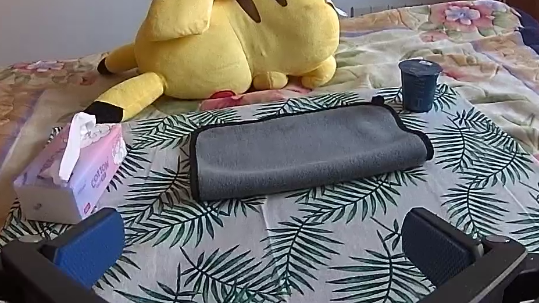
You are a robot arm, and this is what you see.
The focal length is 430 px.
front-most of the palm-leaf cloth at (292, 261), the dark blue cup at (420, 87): palm-leaf cloth
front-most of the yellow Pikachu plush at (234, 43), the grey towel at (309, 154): grey towel
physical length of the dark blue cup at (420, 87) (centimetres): 8.4
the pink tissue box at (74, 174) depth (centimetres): 44.4
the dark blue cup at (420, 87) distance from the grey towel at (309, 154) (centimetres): 21.0
